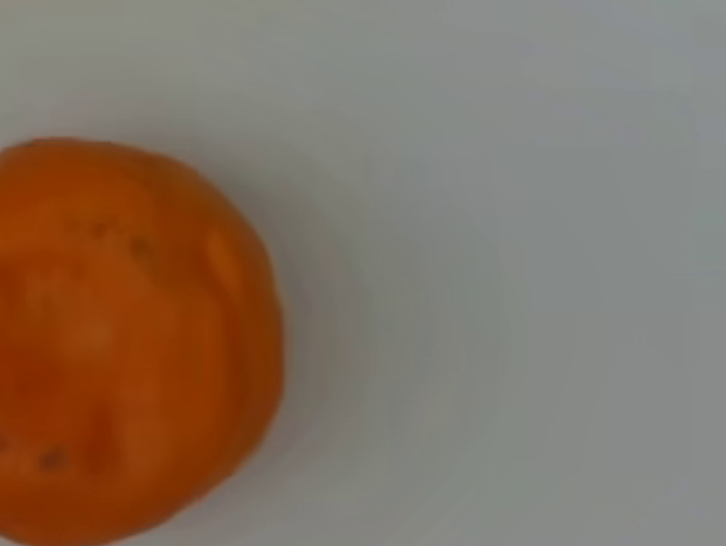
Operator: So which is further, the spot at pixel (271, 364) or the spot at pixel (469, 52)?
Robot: the spot at pixel (469, 52)
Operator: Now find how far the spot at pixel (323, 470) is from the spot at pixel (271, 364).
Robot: roughly 4.7 cm
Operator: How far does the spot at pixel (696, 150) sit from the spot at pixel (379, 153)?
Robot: roughly 6.7 cm
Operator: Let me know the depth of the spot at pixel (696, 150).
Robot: roughly 33.8 cm
